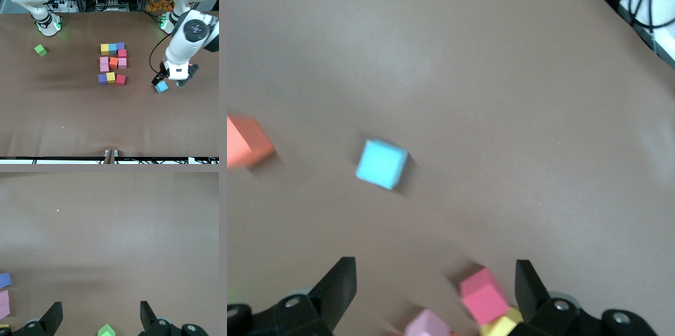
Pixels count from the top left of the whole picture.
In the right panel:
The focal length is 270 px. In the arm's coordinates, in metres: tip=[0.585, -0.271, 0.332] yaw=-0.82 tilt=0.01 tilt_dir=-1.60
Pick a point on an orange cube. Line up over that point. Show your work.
Orange cube: at (244, 140)
Going straight down, the gripper lands at: (446, 188)
Gap right in the image: about -0.322 m
Gap up in the image: about 0.094 m
Image right, in the arm's axes = (cos(yaw), sin(yaw)) = (cos(-0.82), sin(-0.82)) = (0.682, -0.731)
Image up, in the arm's axes = (-sin(yaw), cos(yaw)) = (0.731, 0.682)
Move = gap right * image right + gap up * image up = -0.322 * (0.682, -0.731) + 0.094 * (0.731, 0.682) = (-0.151, 0.299) m
Goal = tip + move = (0.585, -0.271) + (-0.151, 0.299) = (0.434, 0.028) m
Distance to move = sqrt((-0.151)^2 + 0.299^2) = 0.335 m
Lined up already (within 0.02 m)? 0.335 >= 0.02, so no
